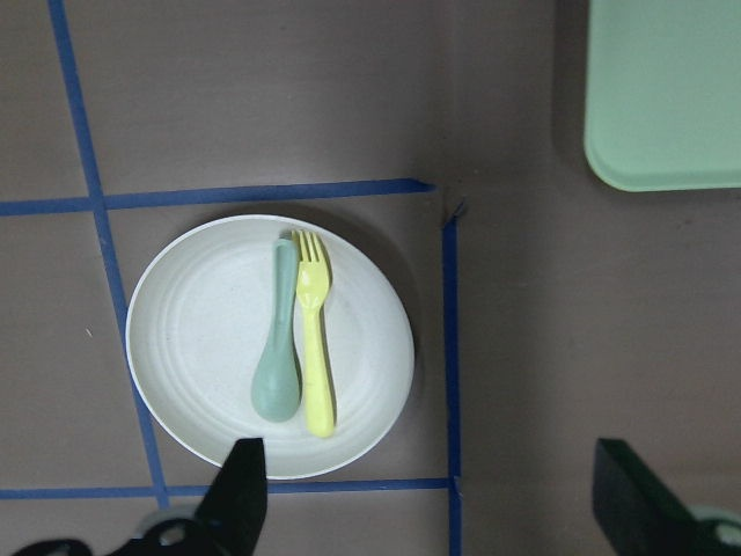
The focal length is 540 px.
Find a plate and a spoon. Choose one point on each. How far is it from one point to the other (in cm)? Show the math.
Plate: pixel (202, 301), depth ≈ 38.3 cm
Spoon: pixel (276, 387), depth ≈ 39.1 cm
Offset in the image plane ≈ 8.1 cm
Depth offset = 39.1 - 38.3 = 0.8 cm
Straight-line distance = √(offset in the image plane² + depth offset²) = √(8.1² + 0.8²) = 8.1 cm
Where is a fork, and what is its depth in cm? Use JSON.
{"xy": [313, 284], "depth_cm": 36.7}
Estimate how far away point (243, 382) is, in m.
0.404
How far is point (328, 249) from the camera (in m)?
0.366
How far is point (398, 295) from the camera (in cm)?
38.4
